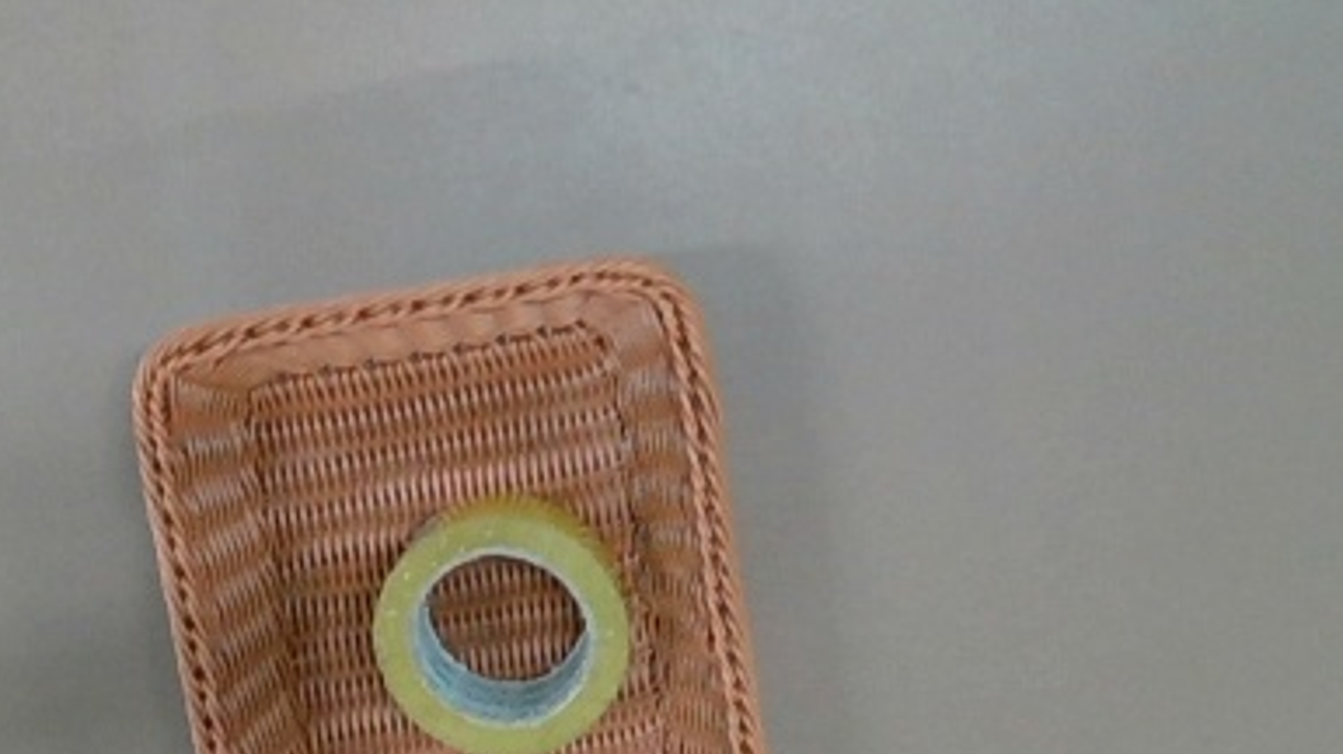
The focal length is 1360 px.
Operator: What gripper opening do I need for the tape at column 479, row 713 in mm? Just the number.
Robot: 111
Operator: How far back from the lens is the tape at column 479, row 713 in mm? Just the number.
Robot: 603
